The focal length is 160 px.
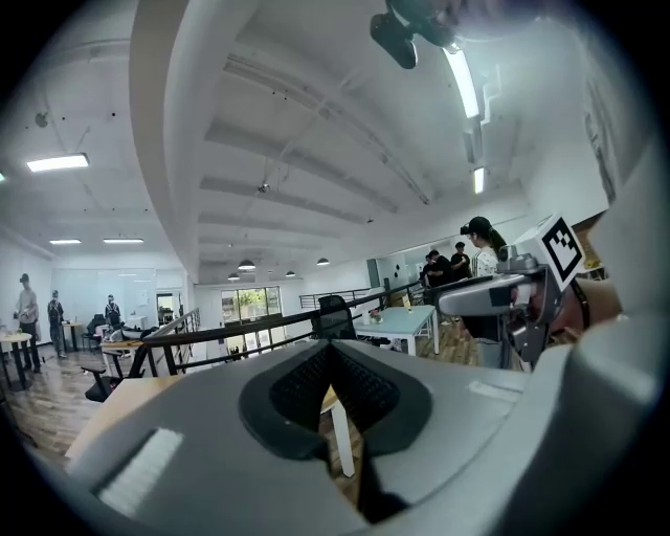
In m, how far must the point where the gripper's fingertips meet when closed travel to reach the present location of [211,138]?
3.073

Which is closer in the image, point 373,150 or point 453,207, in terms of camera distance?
point 373,150

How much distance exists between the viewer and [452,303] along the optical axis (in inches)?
5.51

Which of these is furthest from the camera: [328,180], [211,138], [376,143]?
[328,180]

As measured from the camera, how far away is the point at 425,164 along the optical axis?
296.7 centimetres

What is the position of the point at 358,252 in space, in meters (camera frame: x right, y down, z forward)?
(1.120, -0.608, 6.873)

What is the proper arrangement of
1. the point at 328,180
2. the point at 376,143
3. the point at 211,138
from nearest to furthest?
the point at 211,138 → the point at 376,143 → the point at 328,180

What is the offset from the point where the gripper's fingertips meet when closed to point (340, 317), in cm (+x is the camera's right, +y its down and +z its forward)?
(7.6, 49.8, 154.9)

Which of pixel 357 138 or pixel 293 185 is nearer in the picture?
pixel 357 138

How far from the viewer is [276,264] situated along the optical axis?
24.874 ft

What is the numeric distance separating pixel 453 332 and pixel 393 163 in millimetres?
3612

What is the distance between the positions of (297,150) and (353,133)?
3.565 ft

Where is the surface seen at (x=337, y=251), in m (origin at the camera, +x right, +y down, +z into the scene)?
(0.215, -0.695, 7.334)

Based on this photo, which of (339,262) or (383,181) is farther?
(339,262)

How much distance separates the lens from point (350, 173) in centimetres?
340.1

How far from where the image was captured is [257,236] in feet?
18.324

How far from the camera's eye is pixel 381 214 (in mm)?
6072

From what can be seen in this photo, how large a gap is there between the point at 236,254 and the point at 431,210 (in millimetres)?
7972

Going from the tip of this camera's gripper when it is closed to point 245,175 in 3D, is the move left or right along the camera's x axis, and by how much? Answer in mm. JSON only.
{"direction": "left", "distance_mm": 1896}

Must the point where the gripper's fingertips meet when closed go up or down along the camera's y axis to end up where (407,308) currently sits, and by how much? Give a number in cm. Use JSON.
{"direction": "down", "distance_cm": 56.9}

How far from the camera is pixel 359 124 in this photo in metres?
1.852

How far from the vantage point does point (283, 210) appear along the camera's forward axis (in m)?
4.584

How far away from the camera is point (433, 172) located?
3.235 metres

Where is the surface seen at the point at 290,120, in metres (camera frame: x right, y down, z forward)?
(-0.652, -2.247, 1.887)

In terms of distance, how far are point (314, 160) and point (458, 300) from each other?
352.8 centimetres

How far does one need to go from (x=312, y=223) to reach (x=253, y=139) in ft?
12.603

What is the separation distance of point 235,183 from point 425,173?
4.595 m
